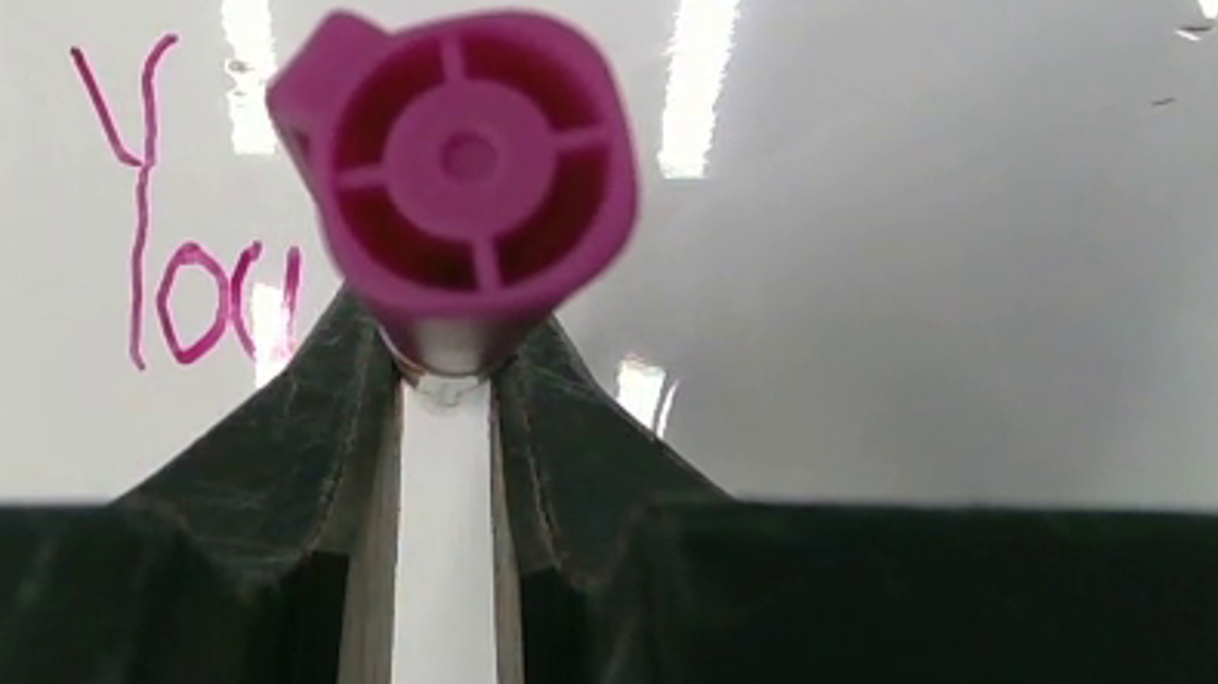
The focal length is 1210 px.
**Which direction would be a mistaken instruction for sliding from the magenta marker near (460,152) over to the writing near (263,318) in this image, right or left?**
Right.

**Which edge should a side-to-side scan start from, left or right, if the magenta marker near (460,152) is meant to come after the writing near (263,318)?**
Left.

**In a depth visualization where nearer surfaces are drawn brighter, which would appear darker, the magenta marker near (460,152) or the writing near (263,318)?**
The writing.

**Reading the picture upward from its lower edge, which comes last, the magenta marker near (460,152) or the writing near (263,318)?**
The magenta marker.

